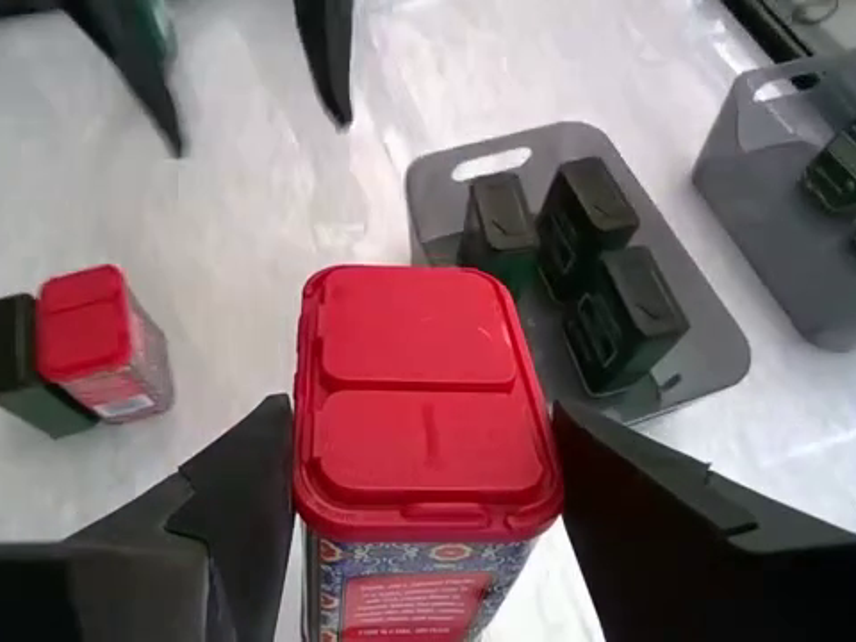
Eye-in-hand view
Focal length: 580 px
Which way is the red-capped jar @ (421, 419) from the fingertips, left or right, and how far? 0.2 cm left
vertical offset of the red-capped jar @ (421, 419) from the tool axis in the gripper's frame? 0.7 cm up
